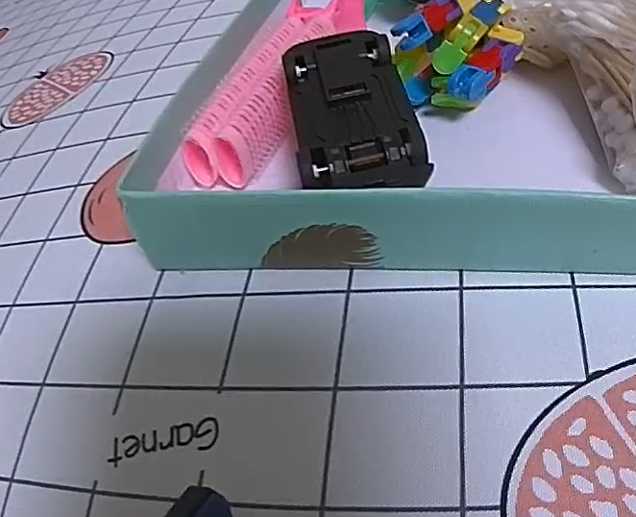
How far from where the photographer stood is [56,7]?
0.434 metres

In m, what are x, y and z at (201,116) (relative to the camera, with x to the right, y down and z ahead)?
(-0.040, -0.046, 0.189)

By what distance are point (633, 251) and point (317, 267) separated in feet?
0.275

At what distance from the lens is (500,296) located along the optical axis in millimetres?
145

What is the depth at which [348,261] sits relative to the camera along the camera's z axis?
158 millimetres

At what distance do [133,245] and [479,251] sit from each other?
0.365ft

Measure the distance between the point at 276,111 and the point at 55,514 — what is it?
13.7 centimetres

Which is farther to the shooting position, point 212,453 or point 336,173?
point 336,173

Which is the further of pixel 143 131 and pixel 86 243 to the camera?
pixel 143 131

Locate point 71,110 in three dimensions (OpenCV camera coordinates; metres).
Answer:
(-0.127, -0.075, 0.275)

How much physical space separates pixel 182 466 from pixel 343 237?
6.9cm

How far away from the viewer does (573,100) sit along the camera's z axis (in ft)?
0.639

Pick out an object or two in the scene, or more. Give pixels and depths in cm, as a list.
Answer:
- overturned black toy car (354,115): 16.6 cm
- counter (368,376): 13.7 cm
- pink hair rollers (247,107): 18.4 cm
- coloured block toy (458,50): 17.7 cm
- teal box (521,236): 13.8 cm

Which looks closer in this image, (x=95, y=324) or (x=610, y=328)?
(x=610, y=328)

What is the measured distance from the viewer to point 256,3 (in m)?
0.240

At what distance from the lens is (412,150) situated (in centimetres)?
15.5

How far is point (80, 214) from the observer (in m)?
0.209

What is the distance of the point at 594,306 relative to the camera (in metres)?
0.136
